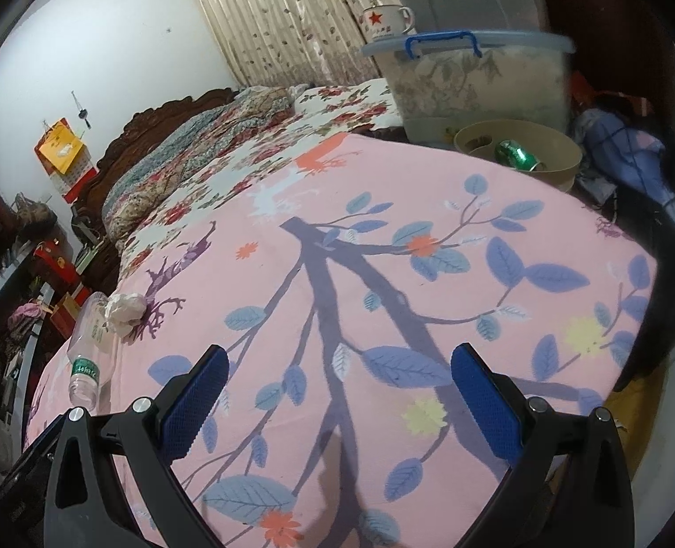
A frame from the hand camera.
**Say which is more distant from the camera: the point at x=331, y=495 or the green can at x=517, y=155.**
the green can at x=517, y=155

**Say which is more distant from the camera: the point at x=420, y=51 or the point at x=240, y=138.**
the point at x=240, y=138

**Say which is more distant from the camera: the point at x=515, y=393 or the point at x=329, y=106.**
the point at x=329, y=106

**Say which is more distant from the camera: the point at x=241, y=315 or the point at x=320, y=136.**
the point at x=320, y=136

